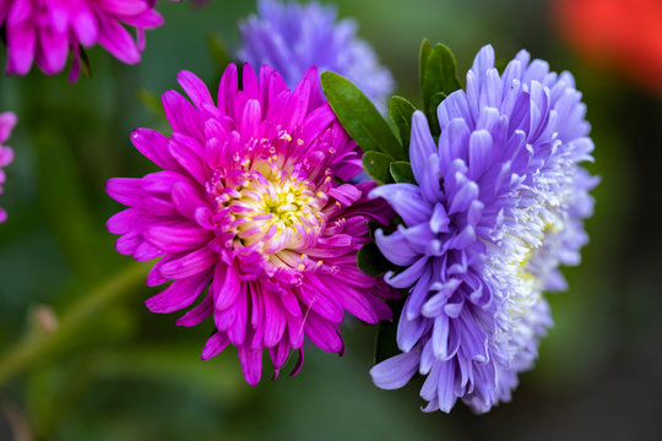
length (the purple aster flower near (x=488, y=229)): 7 centimeters.
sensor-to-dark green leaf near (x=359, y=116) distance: 20 centimeters.
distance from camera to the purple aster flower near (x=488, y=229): 19 centimeters.
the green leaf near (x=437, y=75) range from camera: 21 centimeters.
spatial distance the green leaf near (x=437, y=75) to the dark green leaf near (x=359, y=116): 2 centimeters.
